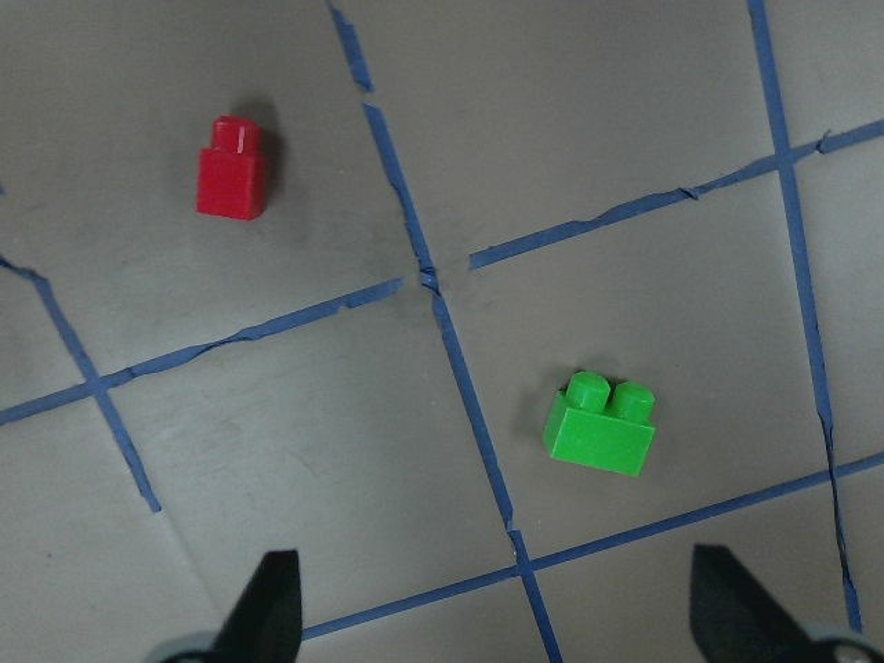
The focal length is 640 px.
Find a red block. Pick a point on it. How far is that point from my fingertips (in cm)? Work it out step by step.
Where the fingertips would meet: at (492, 562), depth ≈ 16.0 cm
Red block: at (231, 165), depth ≈ 36.7 cm
Forward = object depth - fingertip depth = 36.7 - 16.0 = 20.7 cm
Right of the fingertips ≈ -13.4 cm
Down from the fingertips ≈ -15.3 cm
Total distance = √(forward² + right² + down²) = √(20.7² + (-13.4)² + (-15.3)²) = 29.0 cm
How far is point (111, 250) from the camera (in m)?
0.41
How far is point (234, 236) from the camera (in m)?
0.41
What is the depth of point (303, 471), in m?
0.46
